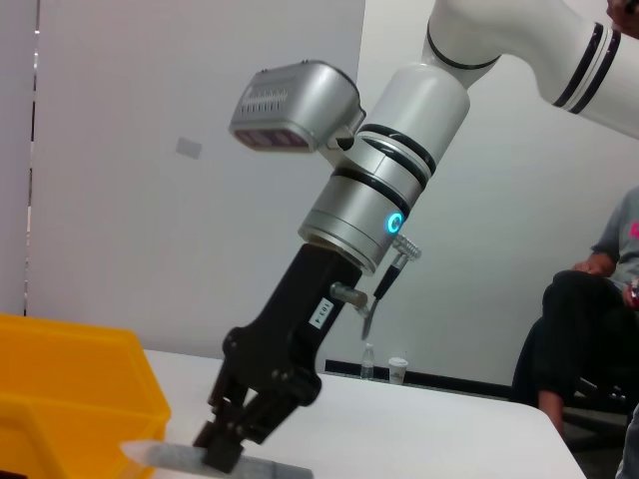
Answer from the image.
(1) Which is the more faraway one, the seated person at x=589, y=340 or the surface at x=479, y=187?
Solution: The surface at x=479, y=187 is further away.
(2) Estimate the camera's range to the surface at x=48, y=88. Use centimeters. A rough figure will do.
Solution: Looks like 77 centimeters.
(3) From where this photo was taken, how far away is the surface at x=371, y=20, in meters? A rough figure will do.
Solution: 2.47 meters from the camera.
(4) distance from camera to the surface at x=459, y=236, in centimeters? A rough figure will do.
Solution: Roughly 274 centimeters.
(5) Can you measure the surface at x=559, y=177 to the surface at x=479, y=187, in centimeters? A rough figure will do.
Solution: Straight line: 34 centimeters.
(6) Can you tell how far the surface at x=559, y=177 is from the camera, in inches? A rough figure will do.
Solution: Estimated at 105 inches.
